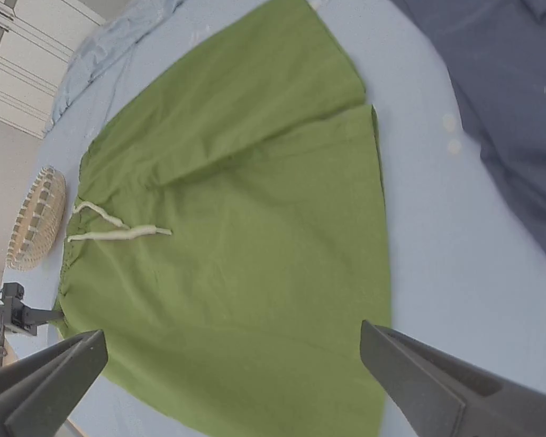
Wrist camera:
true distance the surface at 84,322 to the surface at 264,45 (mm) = 430
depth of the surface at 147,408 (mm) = 244
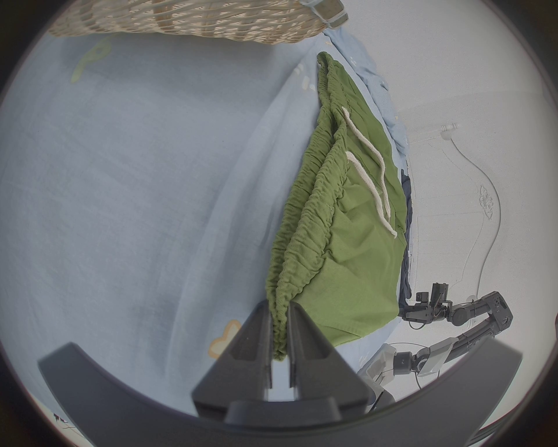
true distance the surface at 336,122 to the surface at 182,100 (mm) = 138
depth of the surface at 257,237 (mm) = 89
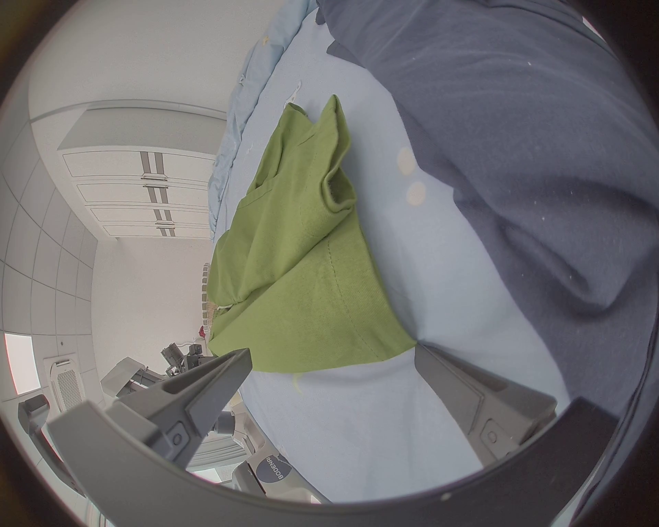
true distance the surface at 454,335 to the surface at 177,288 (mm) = 3608
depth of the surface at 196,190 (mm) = 1342
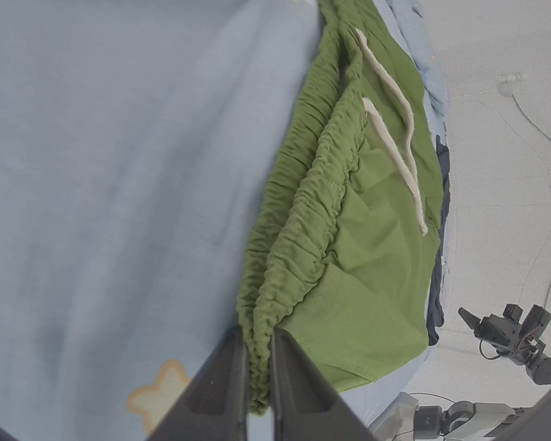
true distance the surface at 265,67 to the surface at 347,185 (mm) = 74
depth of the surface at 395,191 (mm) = 159
